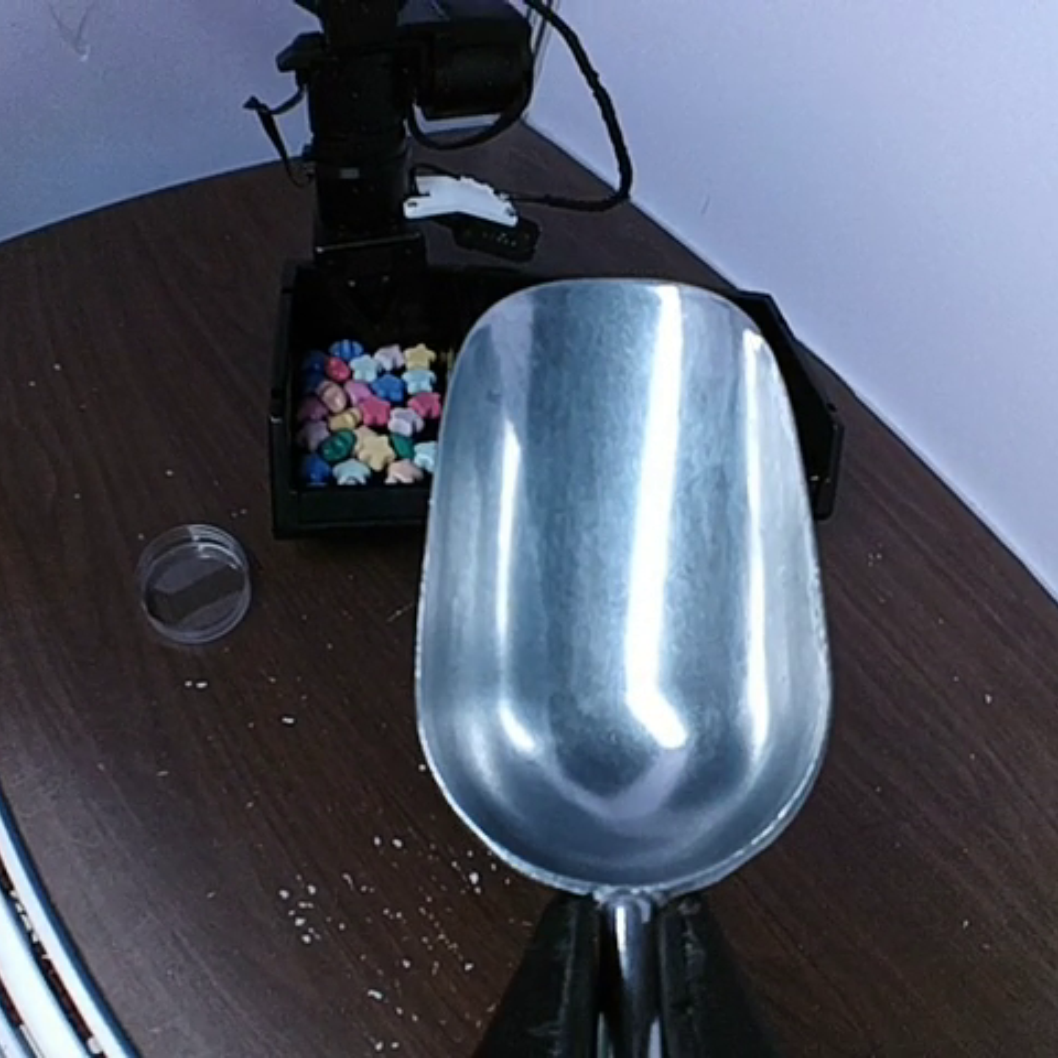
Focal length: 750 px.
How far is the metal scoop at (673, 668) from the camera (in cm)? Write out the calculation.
Real size ≈ 5.8 cm
Opposite edges: (417, 668), (827, 668)
Apparent size = 827 - 417 = 410 px
Depth = focal length · real size / apparent size = 750 · 5.8 / 410 = 10.6 cm
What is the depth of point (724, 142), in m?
0.669
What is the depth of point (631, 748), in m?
0.107
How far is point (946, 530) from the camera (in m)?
0.591
